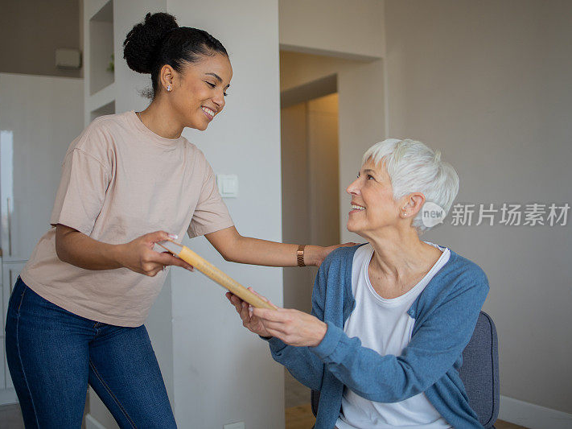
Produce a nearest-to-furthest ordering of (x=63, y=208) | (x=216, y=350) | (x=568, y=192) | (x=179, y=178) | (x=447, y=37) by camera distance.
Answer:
1. (x=63, y=208)
2. (x=179, y=178)
3. (x=216, y=350)
4. (x=568, y=192)
5. (x=447, y=37)

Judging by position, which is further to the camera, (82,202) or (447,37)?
(447,37)

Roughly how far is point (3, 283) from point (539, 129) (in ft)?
11.8

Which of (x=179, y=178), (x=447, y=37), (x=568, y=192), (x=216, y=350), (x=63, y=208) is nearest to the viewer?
(x=63, y=208)

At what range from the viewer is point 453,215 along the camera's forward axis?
400 cm

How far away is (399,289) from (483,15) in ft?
8.86

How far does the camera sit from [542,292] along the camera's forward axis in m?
3.37

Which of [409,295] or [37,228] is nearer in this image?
[409,295]

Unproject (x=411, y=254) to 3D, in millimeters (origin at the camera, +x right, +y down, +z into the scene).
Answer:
(342, 110, 1617)

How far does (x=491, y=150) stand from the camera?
3.65m

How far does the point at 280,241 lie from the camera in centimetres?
275

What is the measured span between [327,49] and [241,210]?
1.96m

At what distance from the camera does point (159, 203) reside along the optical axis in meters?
1.68

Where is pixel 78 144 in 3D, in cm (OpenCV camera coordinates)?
(-53, -18, 150)

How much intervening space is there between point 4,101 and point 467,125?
319 centimetres

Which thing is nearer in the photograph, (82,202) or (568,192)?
(82,202)

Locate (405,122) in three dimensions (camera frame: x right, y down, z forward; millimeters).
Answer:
(862, -664, 4293)

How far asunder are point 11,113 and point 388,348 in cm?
361

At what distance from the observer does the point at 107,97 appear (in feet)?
9.67

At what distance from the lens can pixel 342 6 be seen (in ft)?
14.0

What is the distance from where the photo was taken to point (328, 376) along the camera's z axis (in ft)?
5.38

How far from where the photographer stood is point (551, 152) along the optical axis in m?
3.30

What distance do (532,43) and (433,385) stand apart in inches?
102
